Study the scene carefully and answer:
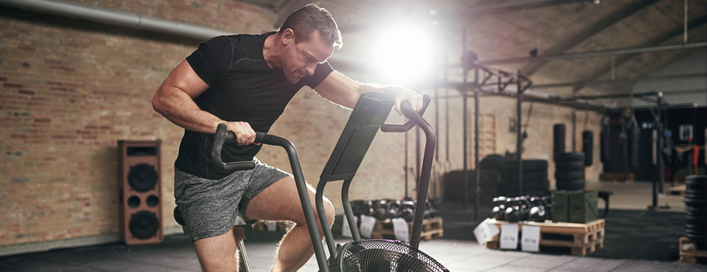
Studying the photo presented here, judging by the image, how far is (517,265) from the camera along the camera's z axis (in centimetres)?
474

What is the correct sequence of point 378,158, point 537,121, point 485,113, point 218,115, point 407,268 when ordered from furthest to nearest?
point 537,121 → point 485,113 → point 378,158 → point 218,115 → point 407,268

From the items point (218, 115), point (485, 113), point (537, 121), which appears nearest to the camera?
point (218, 115)

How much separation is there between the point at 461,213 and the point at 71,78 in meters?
6.30

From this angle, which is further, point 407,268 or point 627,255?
point 627,255

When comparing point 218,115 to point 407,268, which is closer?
point 407,268

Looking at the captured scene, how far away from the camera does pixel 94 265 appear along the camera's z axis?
4.84 meters

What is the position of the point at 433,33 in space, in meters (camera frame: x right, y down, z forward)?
(1.59, -2.04, 10.60)

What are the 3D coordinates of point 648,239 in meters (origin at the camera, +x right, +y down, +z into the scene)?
(3.40, 1.19, 6.15)

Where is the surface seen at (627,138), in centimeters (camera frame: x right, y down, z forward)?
(766, 7, 1491)

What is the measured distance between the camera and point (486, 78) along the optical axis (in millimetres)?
7895

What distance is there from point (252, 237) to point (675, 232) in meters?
6.43

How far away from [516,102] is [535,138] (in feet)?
5.04

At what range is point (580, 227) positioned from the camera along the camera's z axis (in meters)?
5.18

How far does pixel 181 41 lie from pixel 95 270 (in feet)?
10.9

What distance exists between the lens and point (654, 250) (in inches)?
213

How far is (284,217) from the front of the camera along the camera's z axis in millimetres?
2027

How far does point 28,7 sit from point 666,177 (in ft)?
66.2

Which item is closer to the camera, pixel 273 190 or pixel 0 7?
pixel 273 190

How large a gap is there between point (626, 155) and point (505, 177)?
6.16 m

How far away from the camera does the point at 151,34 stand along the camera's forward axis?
21.6 ft

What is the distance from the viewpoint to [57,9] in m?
5.39

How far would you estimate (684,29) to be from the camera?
1488cm
